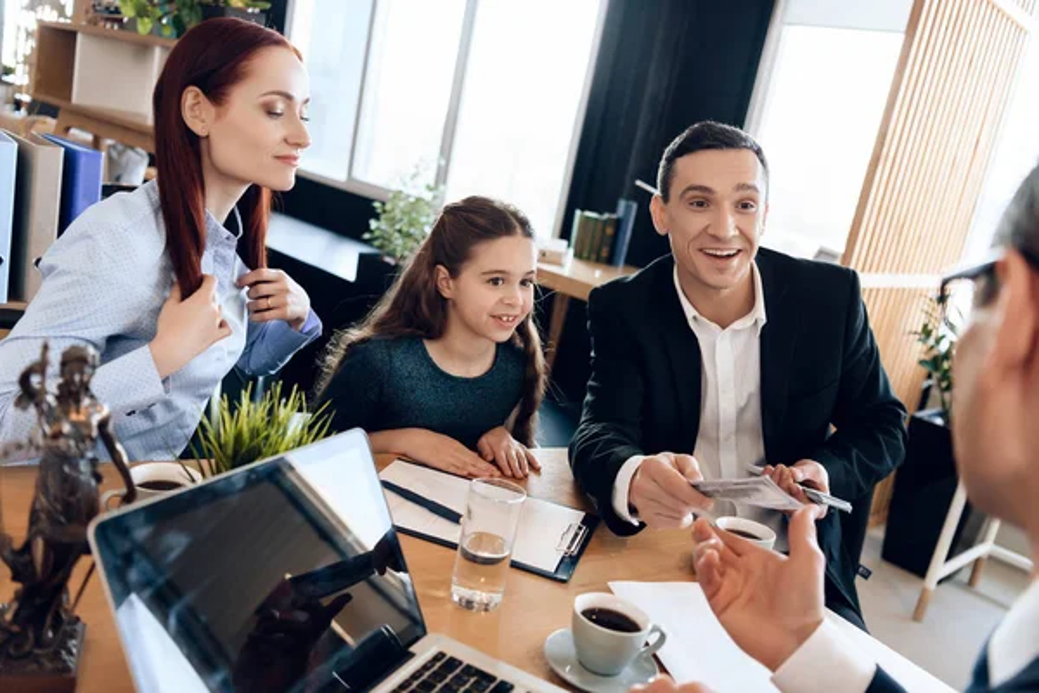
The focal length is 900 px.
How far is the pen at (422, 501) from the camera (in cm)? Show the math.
Edges: (380, 480), (460, 520)
Actual size across the view ≈ 13.5 cm
Size in the image = √((460 − 380)² + (520 − 480)²) = 89 px
Distance from the camera = focal length × actual size ÷ size in the image = 900 × 13.5 ÷ 89 = 136.5 cm
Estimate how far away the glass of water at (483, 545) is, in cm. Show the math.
Edges: (499, 479), (472, 610)
Actual size across the view ≈ 16.8 cm
Size in the image = √((499 − 472)² + (610 − 479)²) = 134 px
Distance from the camera = focal length × actual size ÷ size in the image = 900 × 16.8 ÷ 134 = 112.8 cm
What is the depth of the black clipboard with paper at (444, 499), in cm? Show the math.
Edges: (379, 475), (589, 542)
Actual size across the view ≈ 33.4 cm
Size in the image = √((589 − 379)² + (542 − 475)²) = 220 px
Distance from the camera = focal length × actual size ÷ size in the image = 900 × 33.4 ÷ 220 = 136.6 cm
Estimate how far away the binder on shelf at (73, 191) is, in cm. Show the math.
Edges: (46, 134), (62, 233)
Actual size across the view ≈ 21.5 cm
Size in the image = √((62 − 46)² + (233 − 134)²) = 100 px
Distance from the camera = focal length × actual size ÷ size in the image = 900 × 21.5 ÷ 100 = 193.5 cm
